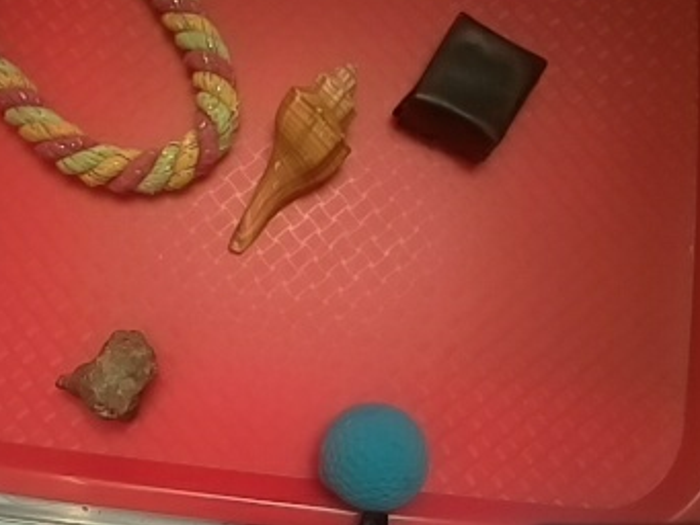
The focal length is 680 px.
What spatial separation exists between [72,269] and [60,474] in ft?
0.279

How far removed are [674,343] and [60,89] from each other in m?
0.284

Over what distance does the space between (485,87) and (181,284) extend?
0.482ft

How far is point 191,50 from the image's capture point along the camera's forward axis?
0.284 m

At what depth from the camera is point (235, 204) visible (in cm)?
28.6

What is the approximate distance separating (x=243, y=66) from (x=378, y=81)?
2.31 inches

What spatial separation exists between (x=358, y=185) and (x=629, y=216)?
0.117 meters

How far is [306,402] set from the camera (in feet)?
0.909

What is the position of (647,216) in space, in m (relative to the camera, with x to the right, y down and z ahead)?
(0.127, -0.019, 0.315)

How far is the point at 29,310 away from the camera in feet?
0.867

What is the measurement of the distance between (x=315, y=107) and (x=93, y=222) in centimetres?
10.2

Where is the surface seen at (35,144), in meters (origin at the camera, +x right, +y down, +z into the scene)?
(-0.128, -0.050, 0.267)

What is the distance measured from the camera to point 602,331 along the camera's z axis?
30.3 cm

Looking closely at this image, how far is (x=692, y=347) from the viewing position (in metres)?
0.307

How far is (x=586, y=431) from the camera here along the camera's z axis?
0.294 meters

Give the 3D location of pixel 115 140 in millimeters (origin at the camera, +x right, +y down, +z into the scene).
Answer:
(-98, -53, 283)

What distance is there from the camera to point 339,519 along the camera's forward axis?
26.1 cm

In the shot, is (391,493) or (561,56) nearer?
(391,493)

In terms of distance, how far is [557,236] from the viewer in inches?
12.08
